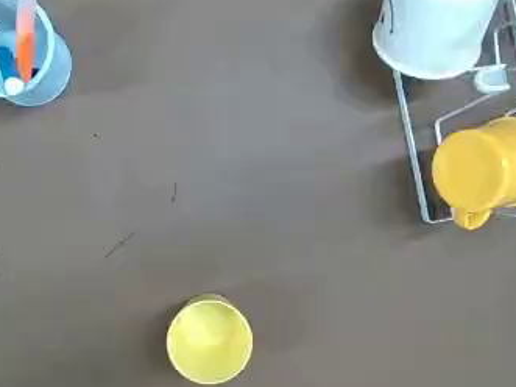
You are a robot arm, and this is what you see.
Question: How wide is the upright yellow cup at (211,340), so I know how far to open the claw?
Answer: 8.5 centimeters or so.

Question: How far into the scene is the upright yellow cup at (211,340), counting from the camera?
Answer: It's about 60.9 centimeters away.

